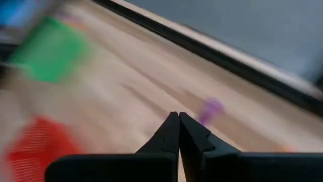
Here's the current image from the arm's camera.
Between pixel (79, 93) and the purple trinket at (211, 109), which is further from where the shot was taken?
Comparing pixel (79, 93) and the purple trinket at (211, 109), the more distant object is pixel (79, 93).
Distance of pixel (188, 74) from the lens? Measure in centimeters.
Pixel (188, 74) appears at a camera distance of 32.3 cm.
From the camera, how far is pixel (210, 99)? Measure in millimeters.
The camera sees pixel (210, 99) at a depth of 291 mm.
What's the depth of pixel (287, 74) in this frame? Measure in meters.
The camera sees pixel (287, 74) at a depth of 0.261 m.
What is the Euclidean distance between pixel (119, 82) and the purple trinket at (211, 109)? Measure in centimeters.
A straight line from pixel (119, 82) to the purple trinket at (211, 109) would be 21.1 cm long.
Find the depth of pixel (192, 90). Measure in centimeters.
The distance between the lens and pixel (192, 90) is 30.9 cm.
